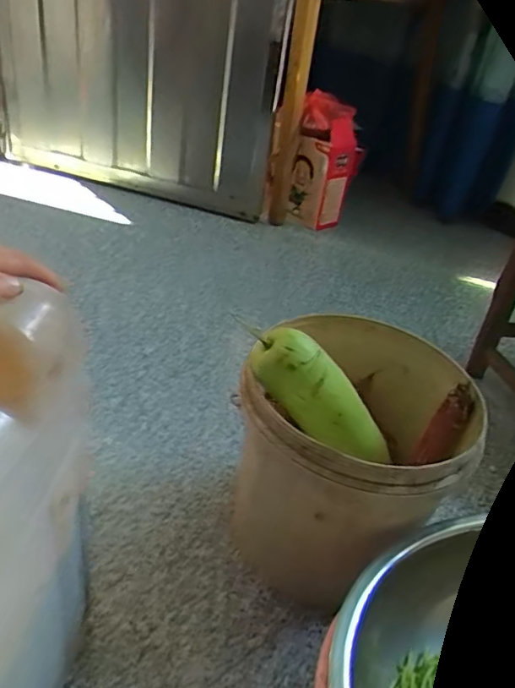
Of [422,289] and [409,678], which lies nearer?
[409,678]

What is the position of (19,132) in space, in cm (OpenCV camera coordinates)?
(-71.7, -63.8, 163.6)

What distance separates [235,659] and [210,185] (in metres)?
1.251

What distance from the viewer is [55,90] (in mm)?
1524

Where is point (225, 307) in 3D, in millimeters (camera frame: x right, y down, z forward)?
(-71, -82, 1209)

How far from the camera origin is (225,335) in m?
1.099

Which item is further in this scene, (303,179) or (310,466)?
(303,179)

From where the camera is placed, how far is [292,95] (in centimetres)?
141.3

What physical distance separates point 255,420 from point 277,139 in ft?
4.060

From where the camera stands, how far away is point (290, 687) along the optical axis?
1.868 ft

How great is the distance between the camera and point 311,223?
167.7 cm

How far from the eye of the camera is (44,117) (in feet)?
5.218

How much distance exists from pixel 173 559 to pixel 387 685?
294 mm

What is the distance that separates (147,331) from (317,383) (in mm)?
585

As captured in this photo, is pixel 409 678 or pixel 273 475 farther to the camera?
pixel 273 475

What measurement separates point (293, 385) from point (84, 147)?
4.428 ft

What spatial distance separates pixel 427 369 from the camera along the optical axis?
28.34 inches

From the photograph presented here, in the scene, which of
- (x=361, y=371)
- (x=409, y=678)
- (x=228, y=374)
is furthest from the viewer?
(x=228, y=374)

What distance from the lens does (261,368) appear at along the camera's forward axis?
55.8 centimetres

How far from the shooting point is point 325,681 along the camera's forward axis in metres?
0.418

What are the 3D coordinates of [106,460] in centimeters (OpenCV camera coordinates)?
(-21.8, 16.8, 78.5)

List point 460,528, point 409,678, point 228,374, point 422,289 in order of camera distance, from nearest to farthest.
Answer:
point 409,678, point 460,528, point 228,374, point 422,289

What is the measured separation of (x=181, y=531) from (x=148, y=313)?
1.723 feet
